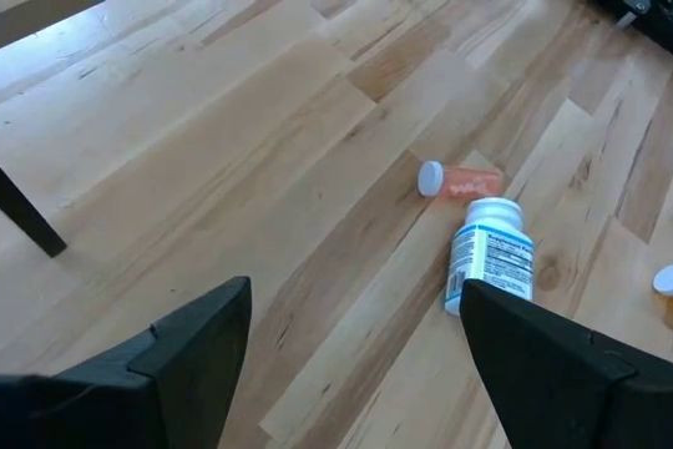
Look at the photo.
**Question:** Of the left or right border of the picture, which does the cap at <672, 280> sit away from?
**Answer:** Left

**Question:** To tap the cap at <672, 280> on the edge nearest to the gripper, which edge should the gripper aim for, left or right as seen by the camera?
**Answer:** Left

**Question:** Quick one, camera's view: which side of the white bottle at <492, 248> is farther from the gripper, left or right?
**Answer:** Right

